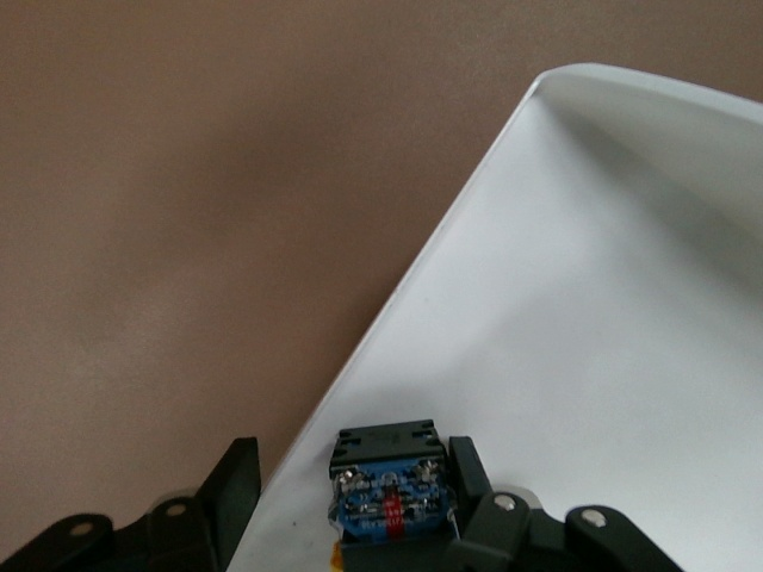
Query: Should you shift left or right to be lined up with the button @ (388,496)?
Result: Right.
